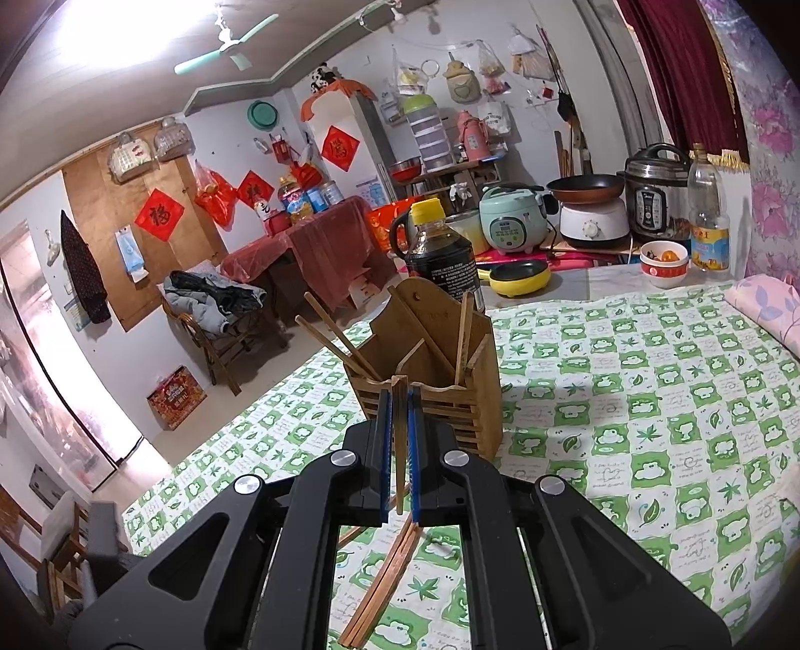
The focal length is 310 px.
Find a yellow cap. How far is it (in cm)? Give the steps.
Pixel: (429, 211)
Endpoints: (410, 215), (442, 207)
Span in pixels = √((442 − 410)² + (215 − 207)²) = 33 px
Physical span ≈ 3.4 cm
Distance = focal length × physical span / span in pixels = 310 × 3.4 / 33 = 31.9 cm
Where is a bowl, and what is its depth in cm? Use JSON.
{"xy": [656, 269], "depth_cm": 45.4}
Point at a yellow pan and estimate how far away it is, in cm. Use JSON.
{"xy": [515, 278], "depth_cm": 66.1}
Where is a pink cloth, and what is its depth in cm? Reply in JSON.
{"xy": [334, 247], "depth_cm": 198.3}
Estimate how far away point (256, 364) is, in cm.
209.2
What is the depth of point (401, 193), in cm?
254.5
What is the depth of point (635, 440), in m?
0.237
